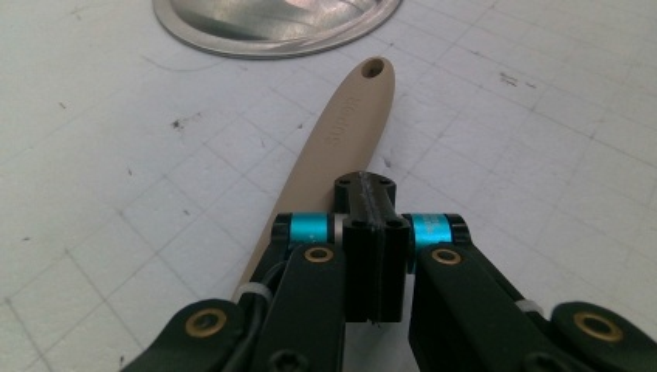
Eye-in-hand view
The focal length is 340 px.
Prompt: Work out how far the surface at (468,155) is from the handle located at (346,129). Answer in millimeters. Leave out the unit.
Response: 55

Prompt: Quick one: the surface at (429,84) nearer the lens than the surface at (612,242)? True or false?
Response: False

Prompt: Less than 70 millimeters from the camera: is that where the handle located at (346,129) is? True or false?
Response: False

